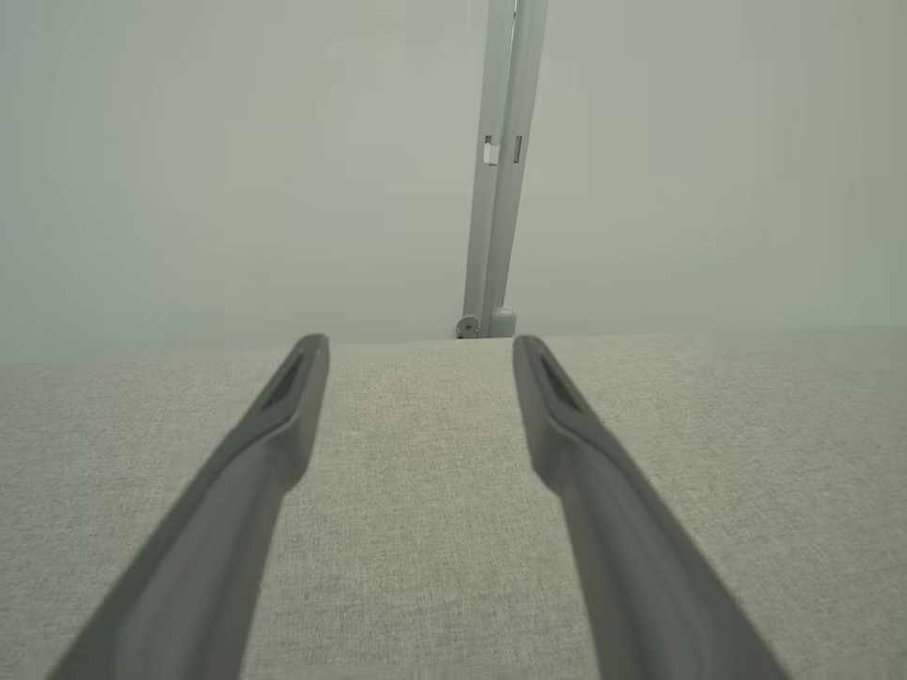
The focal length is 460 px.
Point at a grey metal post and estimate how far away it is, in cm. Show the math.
Location: (499, 189)
Edges: (475, 165), (524, 170)
Span in the image = √((524 − 475)² + (170 − 165)²) = 49 px
Real span ≈ 7.0 cm
Distance = focal length × real span ÷ span in the image = 460 × 7.0 ÷ 49 = 65.7 cm
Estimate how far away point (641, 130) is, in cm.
62.1
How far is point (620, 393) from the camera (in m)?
0.327
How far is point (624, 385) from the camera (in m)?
0.337
